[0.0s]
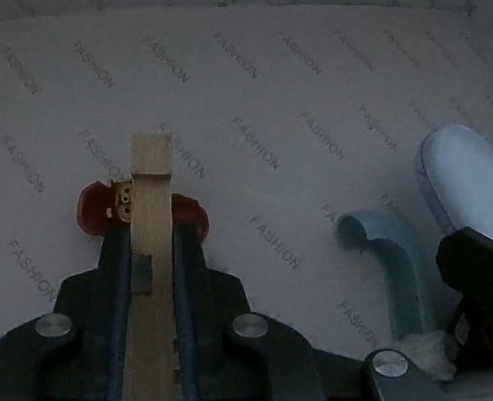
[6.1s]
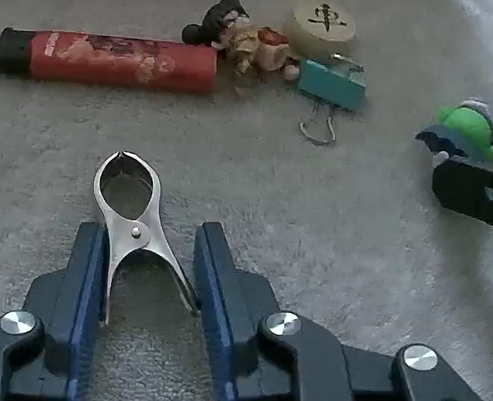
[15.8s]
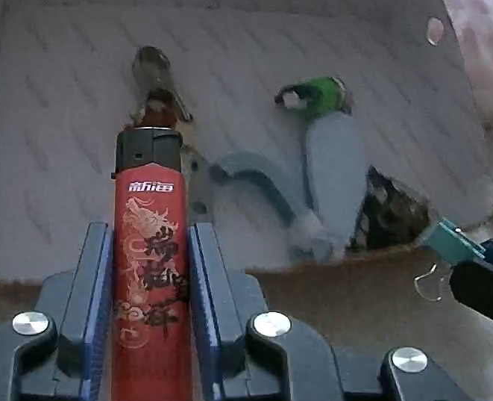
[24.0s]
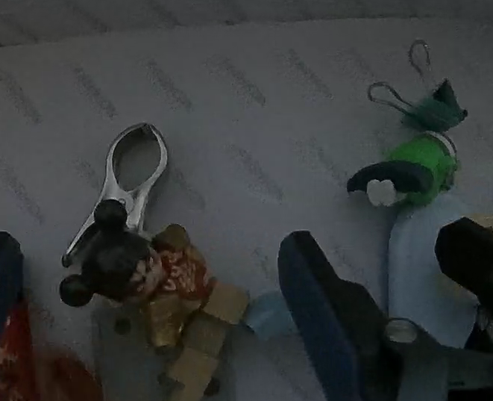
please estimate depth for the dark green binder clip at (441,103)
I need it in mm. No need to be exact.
150

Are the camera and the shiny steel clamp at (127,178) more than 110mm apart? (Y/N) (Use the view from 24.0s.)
Y

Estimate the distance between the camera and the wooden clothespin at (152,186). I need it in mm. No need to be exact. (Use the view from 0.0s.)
126

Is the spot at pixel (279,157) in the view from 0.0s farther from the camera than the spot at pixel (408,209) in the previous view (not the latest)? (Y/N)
N

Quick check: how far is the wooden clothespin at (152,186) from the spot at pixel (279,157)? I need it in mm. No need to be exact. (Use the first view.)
54

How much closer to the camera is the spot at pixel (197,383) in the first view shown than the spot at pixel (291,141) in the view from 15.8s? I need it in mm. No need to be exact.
187

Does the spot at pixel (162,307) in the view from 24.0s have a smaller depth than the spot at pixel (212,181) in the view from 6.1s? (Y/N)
Y

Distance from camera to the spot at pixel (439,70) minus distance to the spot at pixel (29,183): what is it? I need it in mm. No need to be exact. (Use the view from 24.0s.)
41

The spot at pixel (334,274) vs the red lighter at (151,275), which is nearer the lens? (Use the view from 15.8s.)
red lighter at (151,275)

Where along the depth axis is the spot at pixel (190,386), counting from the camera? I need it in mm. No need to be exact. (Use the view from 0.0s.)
77

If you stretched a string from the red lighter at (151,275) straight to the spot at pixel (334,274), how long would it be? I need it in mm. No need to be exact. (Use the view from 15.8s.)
159

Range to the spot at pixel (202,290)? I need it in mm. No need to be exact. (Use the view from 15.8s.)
98

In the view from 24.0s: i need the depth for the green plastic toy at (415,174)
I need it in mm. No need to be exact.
140

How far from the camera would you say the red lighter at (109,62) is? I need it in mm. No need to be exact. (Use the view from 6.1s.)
148

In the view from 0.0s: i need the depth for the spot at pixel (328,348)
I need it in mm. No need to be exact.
153

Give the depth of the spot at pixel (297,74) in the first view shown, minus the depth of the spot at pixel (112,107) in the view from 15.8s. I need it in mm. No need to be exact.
-58

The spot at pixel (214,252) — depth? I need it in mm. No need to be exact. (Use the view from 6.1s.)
112

